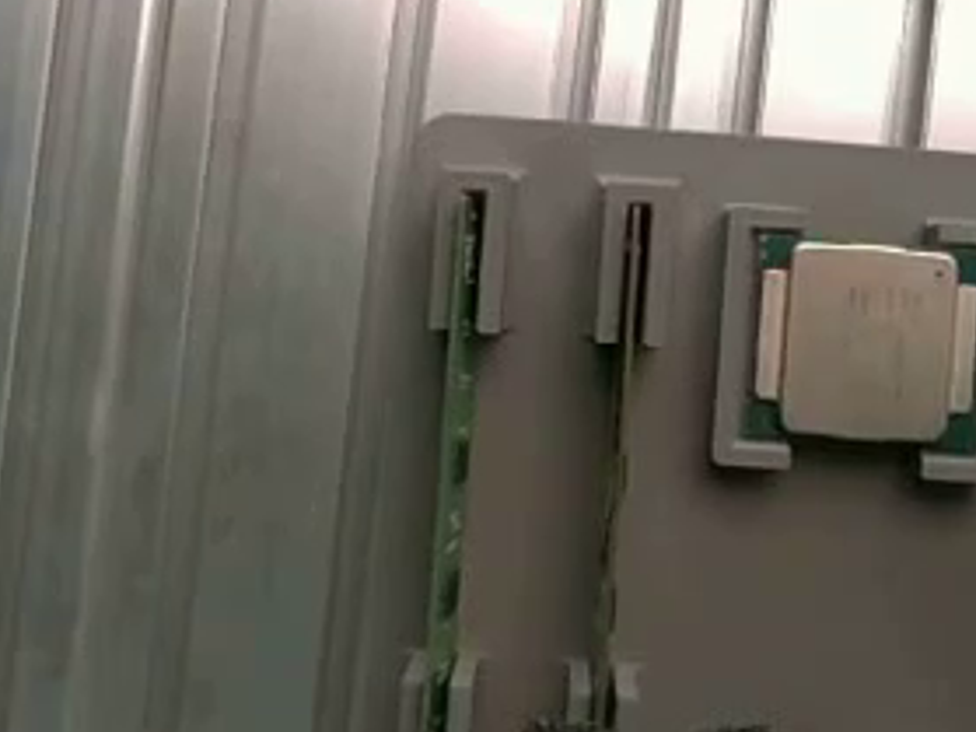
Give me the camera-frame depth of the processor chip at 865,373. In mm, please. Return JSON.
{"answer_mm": 307}
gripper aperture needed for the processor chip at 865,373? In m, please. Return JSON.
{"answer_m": 0.04}
